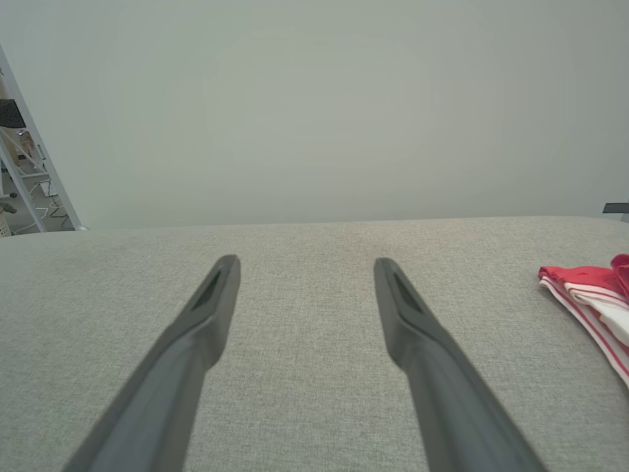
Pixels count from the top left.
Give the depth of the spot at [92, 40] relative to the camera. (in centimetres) 58.9 centimetres
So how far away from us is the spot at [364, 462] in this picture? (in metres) 0.194 metres
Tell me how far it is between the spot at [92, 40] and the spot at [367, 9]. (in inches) 19.7 inches
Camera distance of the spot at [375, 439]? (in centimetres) 20.4 centimetres
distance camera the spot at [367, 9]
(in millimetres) 510 millimetres
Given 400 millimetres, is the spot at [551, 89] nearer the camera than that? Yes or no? No
